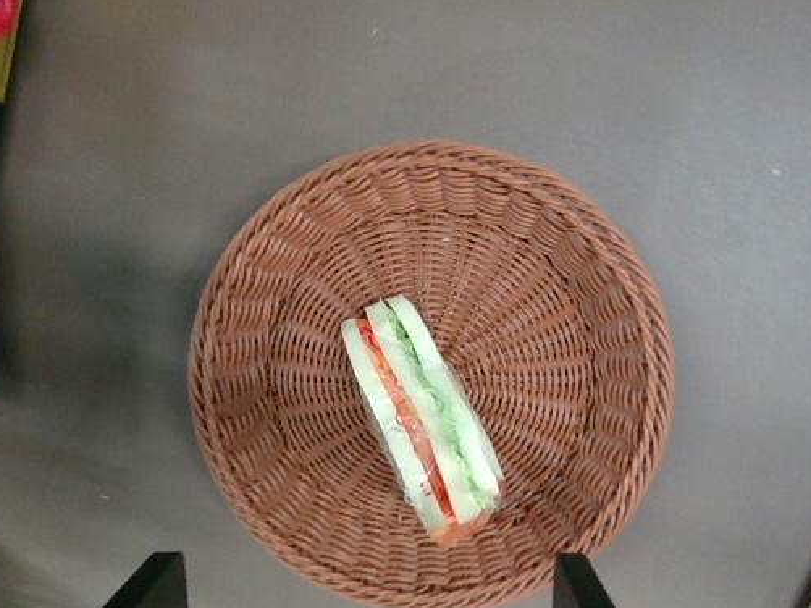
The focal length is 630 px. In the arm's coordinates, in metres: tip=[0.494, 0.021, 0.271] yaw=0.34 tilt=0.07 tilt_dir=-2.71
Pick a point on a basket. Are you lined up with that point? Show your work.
Basket: pixel (579, 256)
Going straight down, the gripper lands at: (421, 399)
Gap right in the picture ≈ 0.091 m
Gap up in the picture ≈ 0.077 m
Picture right, in the arm's axes = (cos(yaw), sin(yaw)) = (cos(0.34), sin(0.34)) = (0.943, 0.333)
Picture up, in the arm's axes = (-sin(yaw), cos(yaw)) = (-0.333, 0.943)
Move = gap right × picture right + gap up × picture up = 0.091 × (0.943, 0.333) + 0.077 × (-0.333, 0.943) = (0.060, 0.103) m
Goal = tip + move = (0.494, 0.021) + (0.060, 0.103) = (0.554, 0.124) m
Distance to move = √(0.060² + 0.103²) = 0.119 m
Lined up (within 0.02 m)? 0.119 ≥ 0.02, so no
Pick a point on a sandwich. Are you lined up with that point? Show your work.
Sandwich: pixel (427, 422)
Going straight down, the gripper lands at: (421, 399)
Gap right in the picture ≈ 0.003 m
Gap up in the picture ≈ -0.010 m
Picture right, in the arm's axes = (cos(yaw), sin(yaw)) = (cos(0.34), sin(0.34)) = (0.943, 0.333)
Picture up, in the arm's axes = (-sin(yaw), cos(yaw)) = (-0.333, 0.943)
Move = gap right × picture right + gap up × picture up = 0.003 × (0.943, 0.333) + (-0.010) × (-0.333, 0.943) = (0.006, -0.008) m
Goal = tip + move = (0.494, 0.021) + (0.006, -0.008) = (0.500, 0.013) m
Distance to move = √(0.006² + (-0.008)²) = 0.010 m
Lined up (within 0.02 m)? 0.010 < 0.02, so yes
